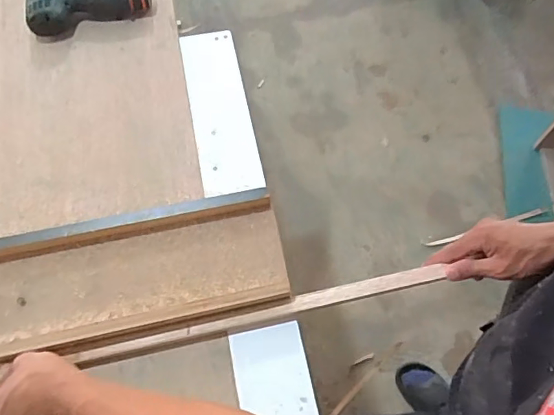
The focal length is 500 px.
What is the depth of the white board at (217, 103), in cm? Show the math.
Endpoints: (209, 32), (235, 194)
Actual size ~ 24.6 cm
Size in pixels = sqrt((235 - 209)**2 + (194 - 32)**2) = 164 px
Distance = focal length * actual size / size in pixels = 500 * 24.6 / 164 = 75.0 cm
